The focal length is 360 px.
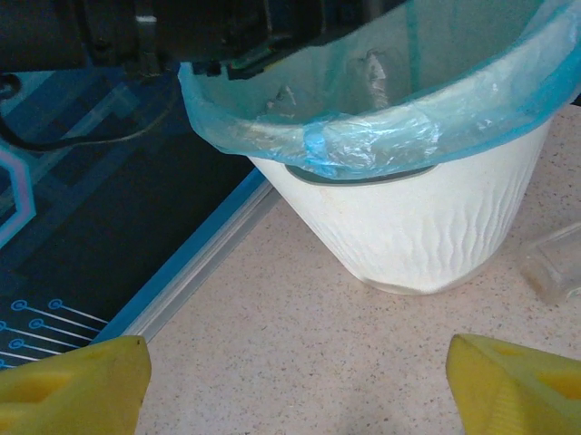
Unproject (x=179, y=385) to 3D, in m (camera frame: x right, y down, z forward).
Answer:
(-0.148, 0.216, 0.463)

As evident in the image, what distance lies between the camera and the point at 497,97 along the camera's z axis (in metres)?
0.150

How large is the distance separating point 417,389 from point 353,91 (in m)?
0.321

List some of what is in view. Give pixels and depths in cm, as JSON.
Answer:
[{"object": "bin", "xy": [408, 227], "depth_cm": 24.8}]

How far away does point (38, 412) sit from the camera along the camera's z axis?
0.187 ft

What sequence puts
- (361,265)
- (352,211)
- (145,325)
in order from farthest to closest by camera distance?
(145,325) > (361,265) > (352,211)

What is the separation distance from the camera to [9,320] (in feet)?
1.565

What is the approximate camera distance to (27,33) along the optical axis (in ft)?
0.373

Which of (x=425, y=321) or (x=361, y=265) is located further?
(x=425, y=321)

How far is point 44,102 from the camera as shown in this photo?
0.389 meters

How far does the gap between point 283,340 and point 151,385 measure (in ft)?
0.659

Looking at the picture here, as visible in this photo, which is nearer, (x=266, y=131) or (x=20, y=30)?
(x=20, y=30)

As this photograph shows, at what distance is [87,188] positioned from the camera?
462 mm

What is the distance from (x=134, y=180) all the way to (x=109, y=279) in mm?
167

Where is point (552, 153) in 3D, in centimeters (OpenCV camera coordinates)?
(31.5, -8.2, 42.5)

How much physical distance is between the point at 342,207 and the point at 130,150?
355 millimetres

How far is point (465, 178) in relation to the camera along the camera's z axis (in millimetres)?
205

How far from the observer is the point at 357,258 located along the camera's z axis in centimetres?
33.5
